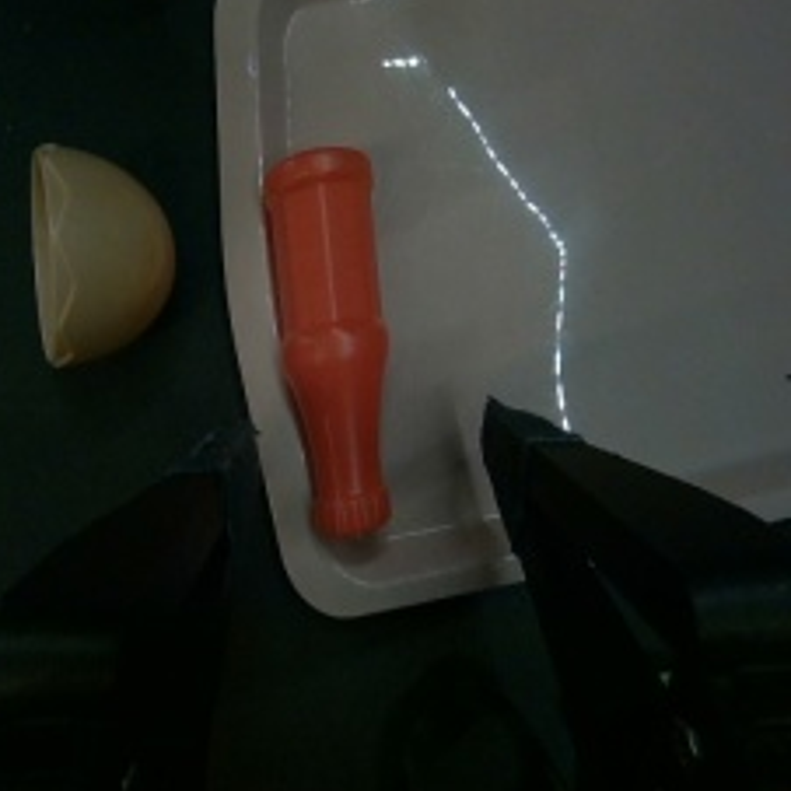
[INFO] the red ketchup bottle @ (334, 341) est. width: 3cm
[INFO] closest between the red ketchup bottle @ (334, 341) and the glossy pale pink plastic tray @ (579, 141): the red ketchup bottle
